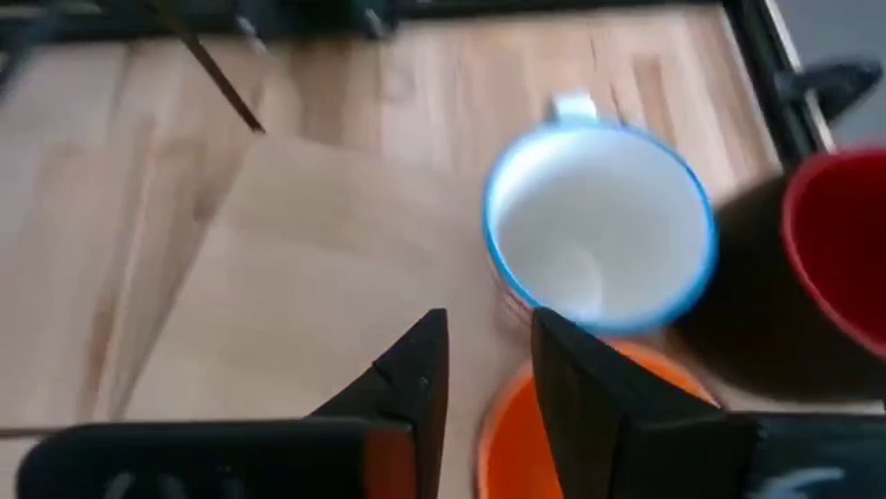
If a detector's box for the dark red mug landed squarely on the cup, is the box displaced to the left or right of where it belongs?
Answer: left
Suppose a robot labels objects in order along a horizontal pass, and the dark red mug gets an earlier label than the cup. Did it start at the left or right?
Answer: right
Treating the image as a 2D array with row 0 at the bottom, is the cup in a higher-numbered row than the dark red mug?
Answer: yes
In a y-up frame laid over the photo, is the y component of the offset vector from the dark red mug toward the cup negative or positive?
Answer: positive
